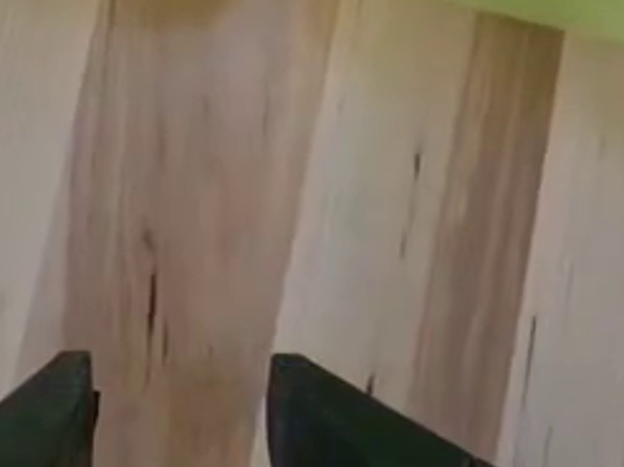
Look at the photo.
<question>From where this photo was taken, how far away is pixel (18, 41)? Report lengths in cm. No need to be exact. Just the number.</question>
<answer>14</answer>
<question>Which sits further from the lens, pixel (531, 377) or pixel (44, 430)?</question>
<answer>pixel (531, 377)</answer>
<question>Pick the nearer of pixel (102, 463) and pixel (461, 114).</question>
<answer>pixel (102, 463)</answer>
<question>what is distance of pixel (319, 112) to the camera
Report lengths in cm. No need to be exact. Just the number.</question>
<answer>15</answer>
<question>If I'm looking through this camera, how far away is pixel (493, 233)? Report lengths in cm. No need to be exact. Just the number.</question>
<answer>16</answer>
